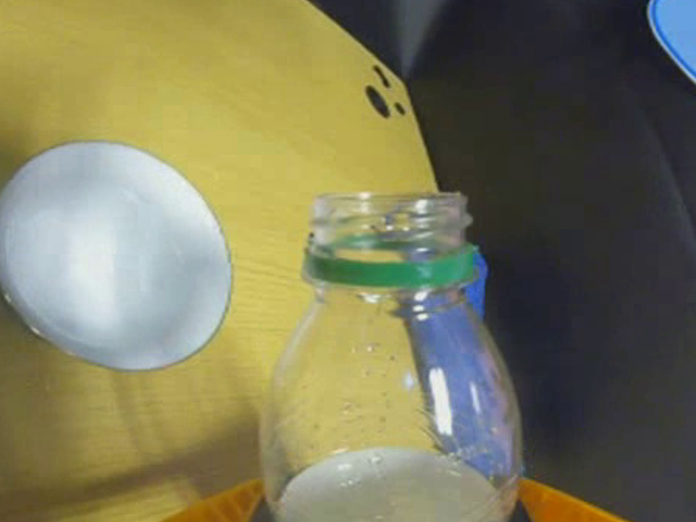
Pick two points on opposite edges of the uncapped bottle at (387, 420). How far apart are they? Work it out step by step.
Actual size ≈ 5.9 cm
Edges: (265, 420), (518, 420)
Size in the image = 518 - 265 = 253 px
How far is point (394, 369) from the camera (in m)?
0.095
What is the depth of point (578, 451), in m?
0.454
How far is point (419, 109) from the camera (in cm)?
55.9
